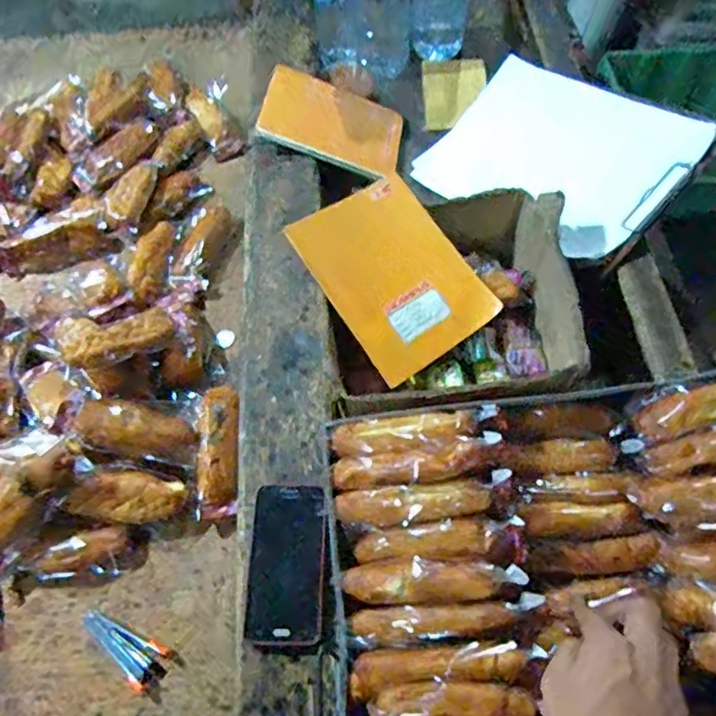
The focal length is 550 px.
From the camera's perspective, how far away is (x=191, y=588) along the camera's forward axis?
1.967 ft

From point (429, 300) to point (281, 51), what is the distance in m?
0.579

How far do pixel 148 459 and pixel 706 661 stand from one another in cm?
54.0

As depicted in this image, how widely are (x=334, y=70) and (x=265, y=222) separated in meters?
0.390

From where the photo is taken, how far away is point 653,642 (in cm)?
38.4

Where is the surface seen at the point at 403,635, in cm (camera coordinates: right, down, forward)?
(3.7, 22.5, 44.8)

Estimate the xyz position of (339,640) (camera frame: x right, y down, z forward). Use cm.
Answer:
(-1.6, 23.4, 45.6)

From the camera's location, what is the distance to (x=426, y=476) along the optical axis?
18.68 inches

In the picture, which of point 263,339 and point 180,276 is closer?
point 263,339

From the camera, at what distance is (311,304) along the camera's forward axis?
0.695m

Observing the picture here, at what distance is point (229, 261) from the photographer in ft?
2.583

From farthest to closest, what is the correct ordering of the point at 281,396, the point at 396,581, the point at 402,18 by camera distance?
the point at 402,18
the point at 281,396
the point at 396,581

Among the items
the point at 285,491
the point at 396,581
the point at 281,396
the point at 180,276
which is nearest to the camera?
the point at 396,581

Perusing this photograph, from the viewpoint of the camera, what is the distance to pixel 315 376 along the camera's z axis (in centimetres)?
64.4

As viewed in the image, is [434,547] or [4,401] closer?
[434,547]

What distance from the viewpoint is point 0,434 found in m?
0.637

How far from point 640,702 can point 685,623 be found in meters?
0.079

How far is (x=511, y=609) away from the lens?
437 millimetres

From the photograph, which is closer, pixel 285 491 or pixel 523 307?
pixel 285 491

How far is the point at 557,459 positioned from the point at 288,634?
293 mm

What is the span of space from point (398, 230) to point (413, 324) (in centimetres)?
11.7

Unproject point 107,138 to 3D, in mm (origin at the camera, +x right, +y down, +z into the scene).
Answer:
(-394, -346, 870)

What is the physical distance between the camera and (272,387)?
2.106 feet
